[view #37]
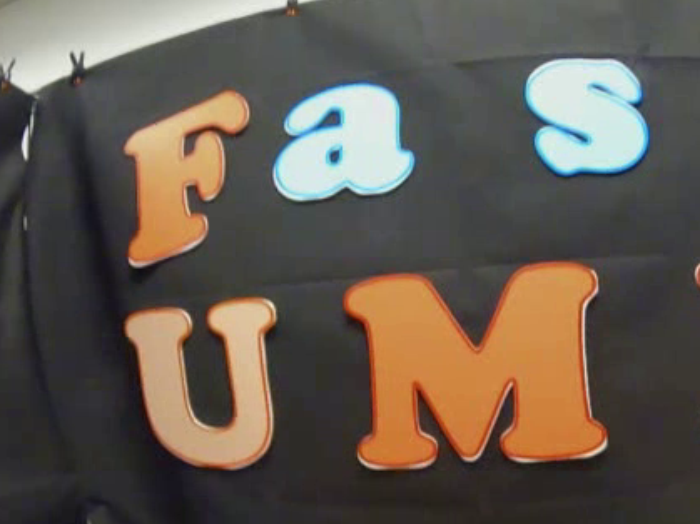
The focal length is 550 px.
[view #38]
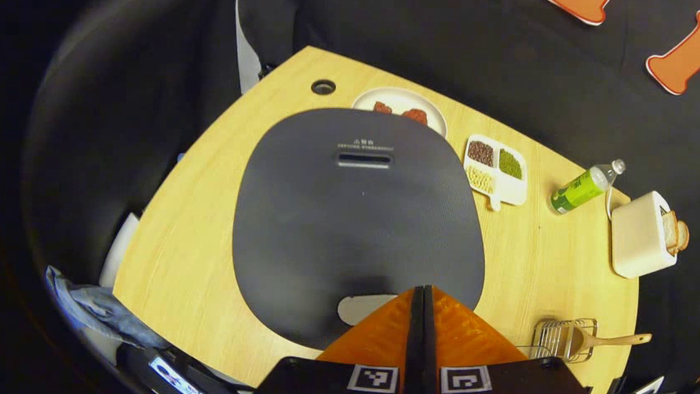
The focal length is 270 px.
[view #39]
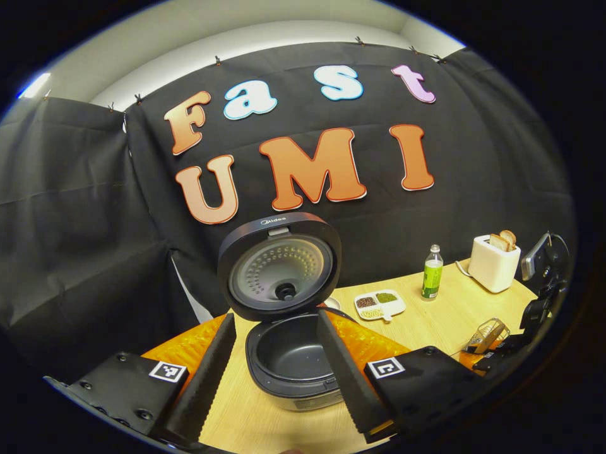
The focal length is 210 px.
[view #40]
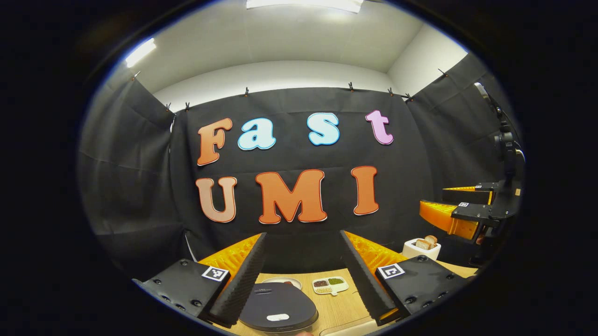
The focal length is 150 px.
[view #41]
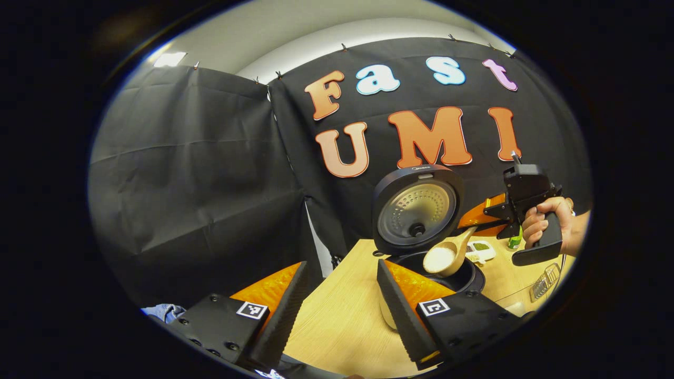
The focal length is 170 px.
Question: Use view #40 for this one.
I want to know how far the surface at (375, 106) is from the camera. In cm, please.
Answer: Close to 83.1 centimetres.

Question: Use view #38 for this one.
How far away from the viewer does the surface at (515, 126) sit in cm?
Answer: Estimated at 59.1 centimetres.

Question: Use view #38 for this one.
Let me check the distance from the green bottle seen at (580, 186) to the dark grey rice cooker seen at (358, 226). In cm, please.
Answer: Around 46.2 centimetres.

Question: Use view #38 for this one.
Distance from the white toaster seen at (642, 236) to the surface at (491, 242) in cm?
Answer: ~42.2 centimetres

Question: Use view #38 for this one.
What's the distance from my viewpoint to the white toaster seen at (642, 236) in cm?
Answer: Looks like 32.9 centimetres.

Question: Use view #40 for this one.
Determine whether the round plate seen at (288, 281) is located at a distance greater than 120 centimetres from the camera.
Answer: no

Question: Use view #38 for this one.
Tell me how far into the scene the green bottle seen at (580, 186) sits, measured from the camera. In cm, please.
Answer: It's about 37.4 centimetres away.

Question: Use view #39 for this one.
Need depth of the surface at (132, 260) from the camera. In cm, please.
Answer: Maybe 65.3 centimetres.

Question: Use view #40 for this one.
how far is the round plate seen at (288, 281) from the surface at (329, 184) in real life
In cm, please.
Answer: 62.3 centimetres or so.

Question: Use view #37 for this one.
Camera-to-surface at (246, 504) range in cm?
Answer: It's roughly 80.0 centimetres from the lens.

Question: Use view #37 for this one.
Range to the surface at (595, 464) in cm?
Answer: 62.7 centimetres or so.

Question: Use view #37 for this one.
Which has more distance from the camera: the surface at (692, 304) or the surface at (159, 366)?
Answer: Looks like the surface at (159, 366).

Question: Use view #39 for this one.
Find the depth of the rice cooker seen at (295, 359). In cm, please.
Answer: I'd estimate 36.5 centimetres.

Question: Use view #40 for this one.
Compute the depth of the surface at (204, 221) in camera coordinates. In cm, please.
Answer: Maybe 71.8 centimetres.

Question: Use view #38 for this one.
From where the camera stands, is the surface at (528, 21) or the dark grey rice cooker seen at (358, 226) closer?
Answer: The nearer one is the dark grey rice cooker seen at (358, 226).

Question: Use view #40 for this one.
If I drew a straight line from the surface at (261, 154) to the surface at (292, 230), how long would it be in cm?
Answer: About 47.7 centimetres.

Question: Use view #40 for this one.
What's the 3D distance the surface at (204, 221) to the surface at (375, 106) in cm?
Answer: About 138.3 centimetres apart.

